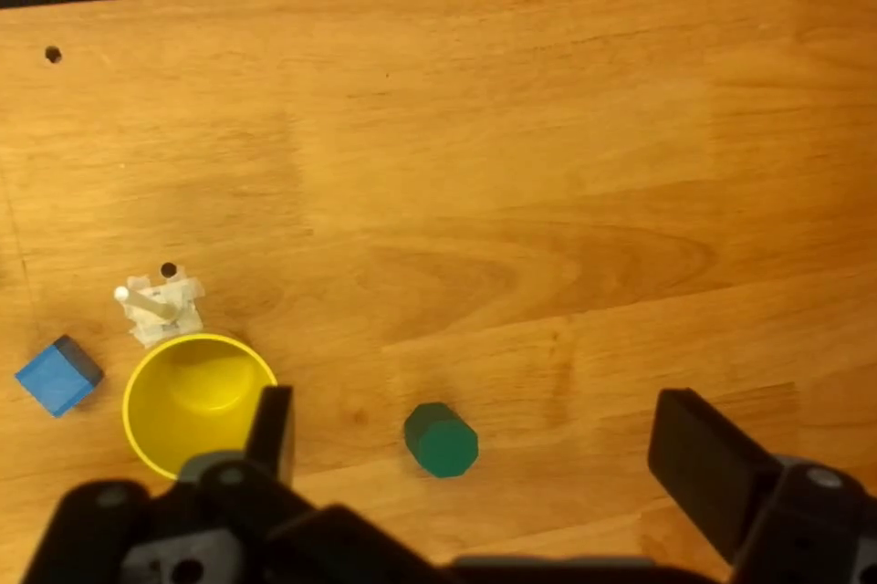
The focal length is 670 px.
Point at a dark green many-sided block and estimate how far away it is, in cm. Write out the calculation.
Pixel: (441, 439)
Edge pixels: (412, 412), (468, 469)
Size in the image = sqrt((468 - 412)^2 + (469 - 412)^2) = 80 px
Physical size ≈ 4.9 cm
Depth = focal length * physical size / size in the image = 670 * 4.9 / 80 = 41.0 cm
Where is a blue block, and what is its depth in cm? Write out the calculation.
Pixel: (60, 377)
Edge pixels: (36, 397), (87, 355)
Size in the image = sqrt((87 - 36)^2 + (397 - 355)^2) = 66 px
Physical size ≈ 3.6 cm
Depth = focal length * physical size / size in the image = 670 * 3.6 / 66 = 36.5 cm
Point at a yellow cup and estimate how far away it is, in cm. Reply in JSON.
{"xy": [198, 381], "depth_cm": 40.6}
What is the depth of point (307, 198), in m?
0.405
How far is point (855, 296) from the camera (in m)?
0.475
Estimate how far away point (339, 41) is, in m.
0.391
